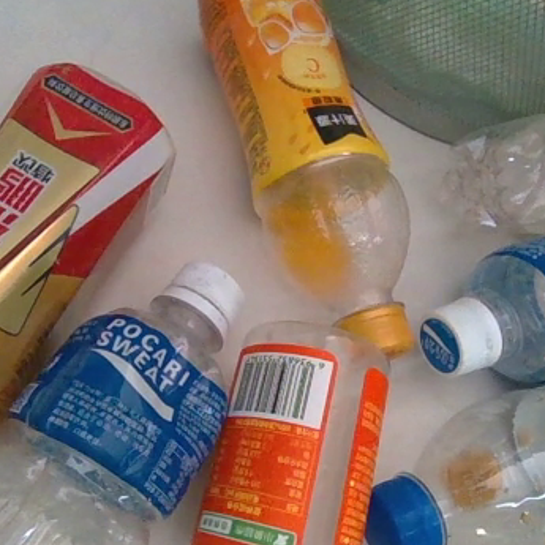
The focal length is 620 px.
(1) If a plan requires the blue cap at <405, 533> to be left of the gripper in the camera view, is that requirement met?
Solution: no
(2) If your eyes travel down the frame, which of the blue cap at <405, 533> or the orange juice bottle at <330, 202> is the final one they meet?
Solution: the blue cap
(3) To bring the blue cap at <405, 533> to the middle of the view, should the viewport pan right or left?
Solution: right
